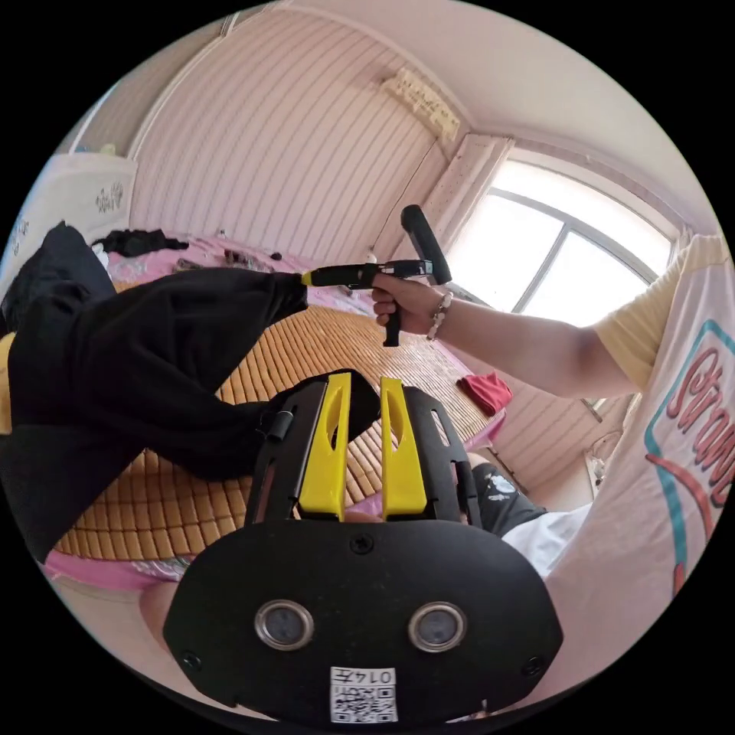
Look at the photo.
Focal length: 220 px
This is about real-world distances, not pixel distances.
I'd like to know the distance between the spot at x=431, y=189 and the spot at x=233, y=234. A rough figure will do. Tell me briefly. roughly 214 centimetres
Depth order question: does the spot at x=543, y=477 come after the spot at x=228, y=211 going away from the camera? yes
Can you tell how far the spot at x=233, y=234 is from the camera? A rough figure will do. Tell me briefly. It's 131 centimetres away.
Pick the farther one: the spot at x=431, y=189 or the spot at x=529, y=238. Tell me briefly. The spot at x=431, y=189 is further away.
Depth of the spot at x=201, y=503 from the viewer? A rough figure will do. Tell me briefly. It's 21 centimetres away.
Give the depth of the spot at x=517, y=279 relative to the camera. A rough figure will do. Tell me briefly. About 162 centimetres.
